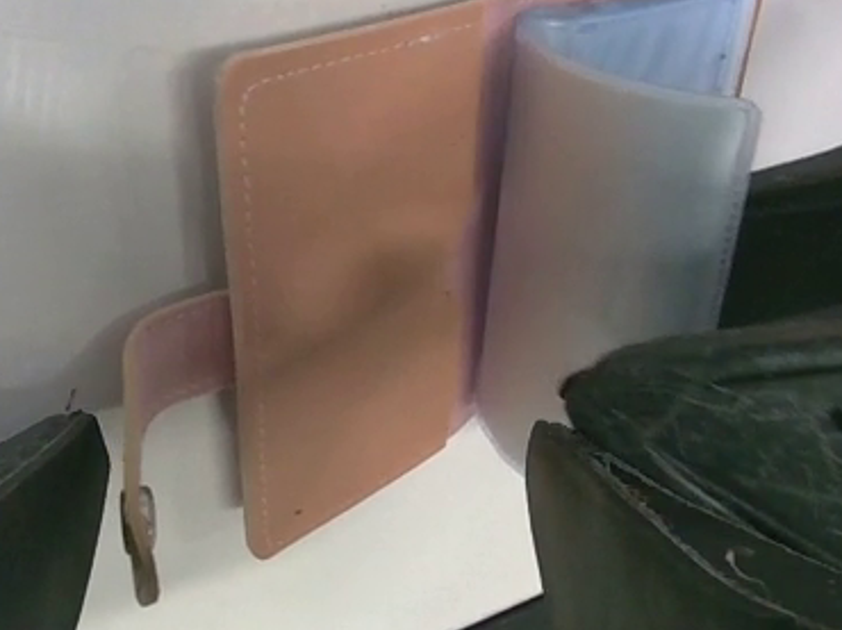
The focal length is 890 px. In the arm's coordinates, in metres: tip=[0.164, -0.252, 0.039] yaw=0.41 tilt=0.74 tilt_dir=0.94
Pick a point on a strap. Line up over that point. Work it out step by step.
Strap: at (183, 346)
Spot straight below the gripper: (248, 377)
Offset right in the image ≈ -0.009 m
Offset up in the image ≈ 0.007 m
Image right, in the arm's axes = (cos(yaw), sin(yaw)) = (cos(0.41), sin(0.41)) = (0.917, 0.399)
Image up, in the arm's axes = (-sin(yaw), cos(yaw)) = (-0.399, 0.917)
Move = offset right · image right + offset up · image up = -0.009 · (0.917, 0.399) + 0.007 · (-0.399, 0.917) = (-0.011, 0.003) m
Target = tip + move = (0.164, -0.252) + (-0.011, 0.003) = (0.153, -0.249) m
Distance to move = √((-0.011)² + 0.003²) = 0.011 m
Lined up to begin with (within 0.02 m)? 0.011 < 0.02, so yes
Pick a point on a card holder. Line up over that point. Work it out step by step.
Card holder: at (356, 280)
Spot straight below the gripper: (248, 377)
Offset right in the image ≈ 0.026 m
Offset up in the image ≈ 0.012 m
Image right, in the arm's axes = (cos(yaw), sin(yaw)) = (cos(0.41), sin(0.41)) = (0.917, 0.399)
Image up, in the arm's axes = (-sin(yaw), cos(yaw)) = (-0.399, 0.917)
Move = offset right · image right + offset up · image up = 0.026 · (0.917, 0.399) + 0.012 · (-0.399, 0.917) = (0.019, 0.021) m
Target = tip + move = (0.164, -0.252) + (0.019, 0.021) = (0.183, -0.231) m
Distance to move = √(0.019² + 0.021²) = 0.028 m
Lined up to begin with (within 0.02 m)? 0.028 ≥ 0.02, so no
